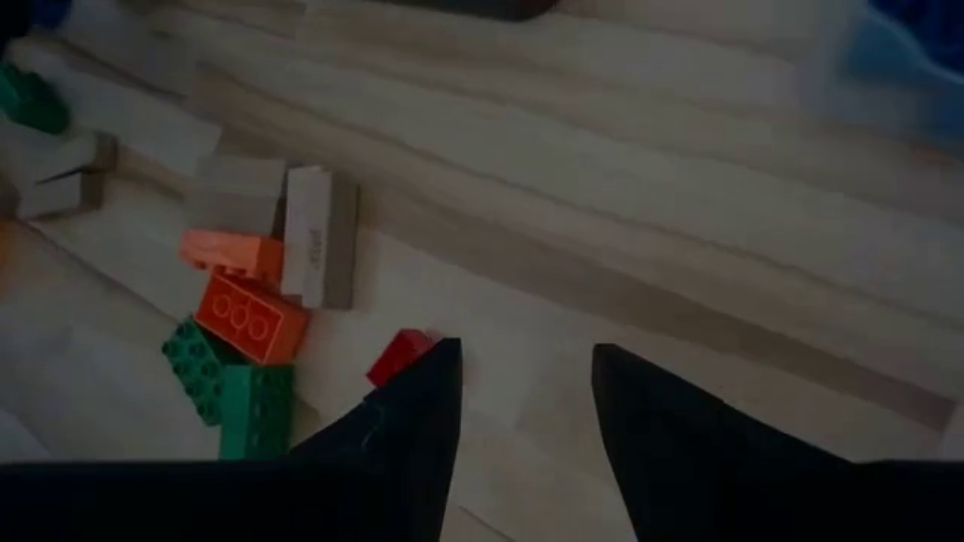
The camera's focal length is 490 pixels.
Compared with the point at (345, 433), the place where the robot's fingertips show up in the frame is higher.
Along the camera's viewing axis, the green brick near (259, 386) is 26.9 cm out.
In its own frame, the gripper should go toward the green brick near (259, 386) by 13.6 cm left and 9.7 cm down.
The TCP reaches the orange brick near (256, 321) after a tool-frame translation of 14.3 cm left, 6.9 cm down and 15.8 cm forward.
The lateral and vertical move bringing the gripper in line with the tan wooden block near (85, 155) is 31.6 cm left and 1.0 cm up.
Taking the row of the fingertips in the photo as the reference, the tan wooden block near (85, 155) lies above it.
